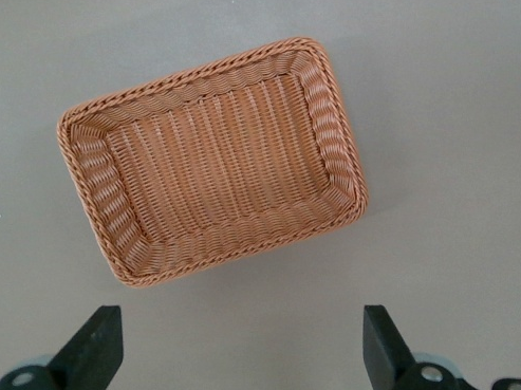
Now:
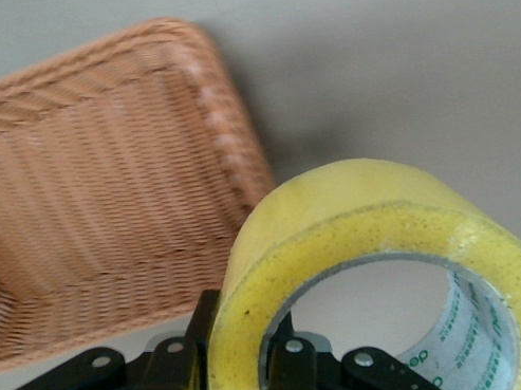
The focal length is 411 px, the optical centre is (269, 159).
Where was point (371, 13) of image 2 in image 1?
[414, 48]
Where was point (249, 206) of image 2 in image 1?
[330, 174]
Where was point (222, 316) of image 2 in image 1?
moved
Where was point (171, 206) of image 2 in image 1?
[276, 171]
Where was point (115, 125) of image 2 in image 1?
[247, 110]
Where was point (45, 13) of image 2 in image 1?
[215, 36]
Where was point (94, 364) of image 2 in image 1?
on the gripper
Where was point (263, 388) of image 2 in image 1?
moved
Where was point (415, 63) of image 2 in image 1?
[442, 81]
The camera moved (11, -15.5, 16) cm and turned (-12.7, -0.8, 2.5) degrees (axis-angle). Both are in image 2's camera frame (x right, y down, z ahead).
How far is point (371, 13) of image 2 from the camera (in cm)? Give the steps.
Match in image 1: (414, 48)
Lens distortion: small
Without the rotation = (414, 48) rotated by (12.7, 0.8, -2.5) degrees = (427, -66)
Disparity in y = -66 - 13 = -79 px
Pixels from centre = -66 - 159 = -225 px
Depth = (focal length × move down - pixels from centre × move ahead) / disparity = (411 × (-15.5) - (-225) × 16) / (-79) = (-6370.5 - (-3600)) / (-79) = -2770.5 / (-79) = 35.1 cm
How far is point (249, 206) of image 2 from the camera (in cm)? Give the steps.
Match in image 1: (330, 174)
Lens distortion: small
Without the rotation = (330, 174) rotated by (12.7, 0.8, -2.5) degrees = (336, 79)
Disparity in y = 79 - 206 = -127 px
Pixels from centre = 79 - 159 = -80 px
Depth = (focal length × move down - pixels from centre × move ahead) / disparity = (411 × (-15.5) - (-80) × 16) / (-127) = (-6370.5 - (-1280)) / (-127) = -5090.5 / (-127) = 40.1 cm
